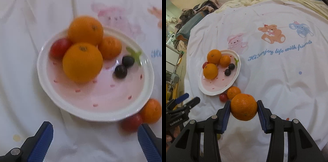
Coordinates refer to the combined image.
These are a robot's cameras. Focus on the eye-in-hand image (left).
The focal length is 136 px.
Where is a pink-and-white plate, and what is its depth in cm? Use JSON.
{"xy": [105, 101], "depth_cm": 21.1}
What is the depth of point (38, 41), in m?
0.227
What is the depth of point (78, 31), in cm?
20.4
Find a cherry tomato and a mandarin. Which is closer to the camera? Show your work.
Cherry tomato: at (131, 122), depth: about 18.3 cm
Mandarin: at (110, 47), depth: about 23.1 cm
Compare the depths: 18.3 < 23.1
Closer: cherry tomato
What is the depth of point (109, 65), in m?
0.247
